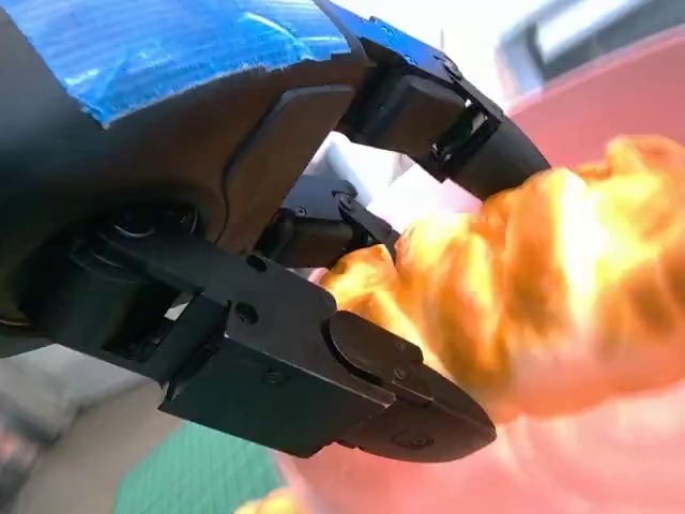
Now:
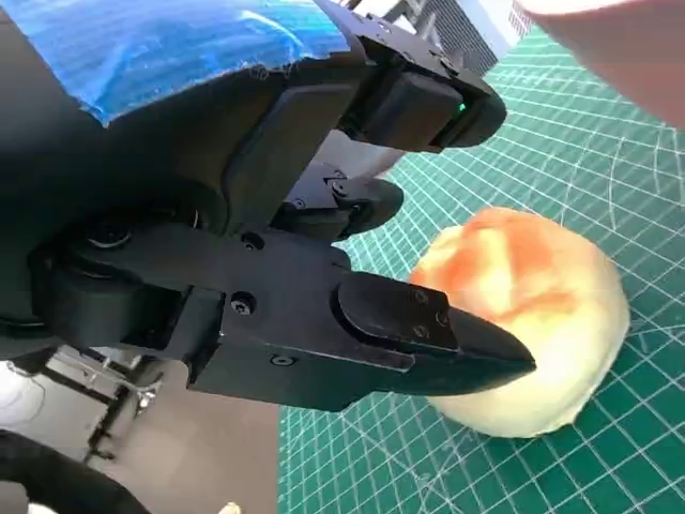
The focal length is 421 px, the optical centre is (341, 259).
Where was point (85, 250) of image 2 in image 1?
on the gripper
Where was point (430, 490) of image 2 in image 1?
out of view
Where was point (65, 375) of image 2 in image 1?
out of view
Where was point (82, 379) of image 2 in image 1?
out of view
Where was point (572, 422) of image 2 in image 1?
out of view
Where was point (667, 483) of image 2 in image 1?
out of view
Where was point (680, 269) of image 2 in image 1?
out of view
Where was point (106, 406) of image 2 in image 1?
out of view
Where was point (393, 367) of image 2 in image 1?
on the gripper
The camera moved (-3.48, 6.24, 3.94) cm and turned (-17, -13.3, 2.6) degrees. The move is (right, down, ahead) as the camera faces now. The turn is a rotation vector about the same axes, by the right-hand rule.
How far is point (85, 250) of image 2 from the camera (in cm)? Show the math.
Match in image 1: it moves with the camera, so can't triangulate
Depth ≈ 5.7 cm
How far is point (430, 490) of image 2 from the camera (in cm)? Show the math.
Match in image 1: out of view, so can't triangulate
Depth ≈ 14.5 cm
